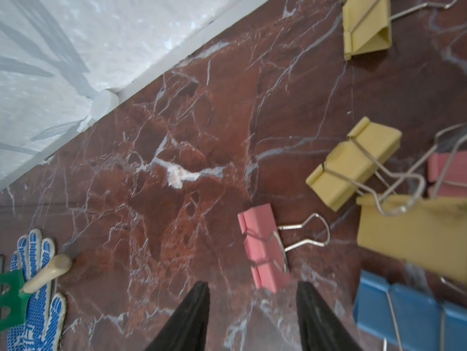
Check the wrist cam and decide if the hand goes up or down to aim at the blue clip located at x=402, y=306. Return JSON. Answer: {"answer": "down"}
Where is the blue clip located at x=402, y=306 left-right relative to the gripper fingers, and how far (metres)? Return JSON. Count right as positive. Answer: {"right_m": 0.080}
